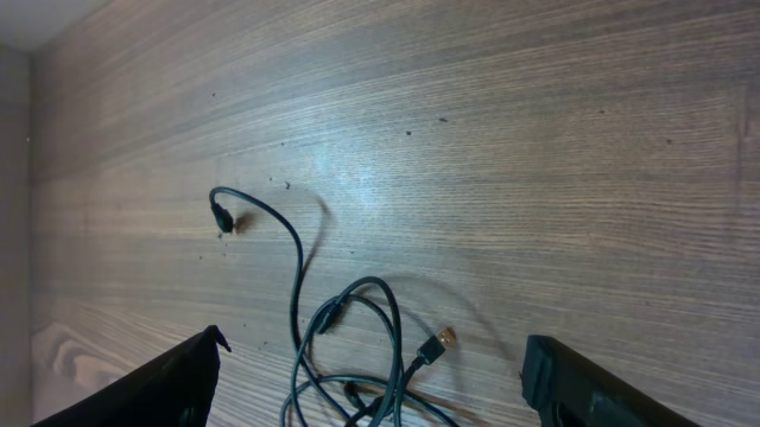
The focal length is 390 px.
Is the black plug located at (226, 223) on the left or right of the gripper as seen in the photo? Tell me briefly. Going by the photo, left.
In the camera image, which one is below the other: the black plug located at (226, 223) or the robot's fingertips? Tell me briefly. The robot's fingertips appear below the black plug located at (226, 223) in the camera image.
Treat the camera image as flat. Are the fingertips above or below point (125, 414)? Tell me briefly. The fingertips appear above point (125, 414) in the camera image.
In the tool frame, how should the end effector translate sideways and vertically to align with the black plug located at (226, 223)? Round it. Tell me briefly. You'd move 7 inches left and 5 inches down.
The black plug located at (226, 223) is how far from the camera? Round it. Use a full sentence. The camera is 18 inches from the black plug located at (226, 223).
